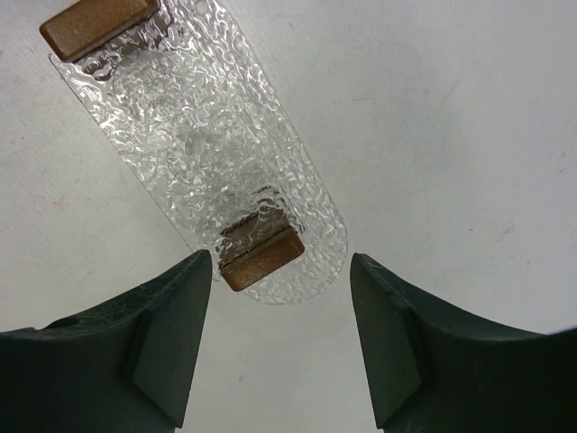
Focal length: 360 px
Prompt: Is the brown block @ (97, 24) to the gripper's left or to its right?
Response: left

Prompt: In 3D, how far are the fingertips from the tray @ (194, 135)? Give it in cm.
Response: 17.6

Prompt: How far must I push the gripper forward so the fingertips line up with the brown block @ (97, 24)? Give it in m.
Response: 0.110

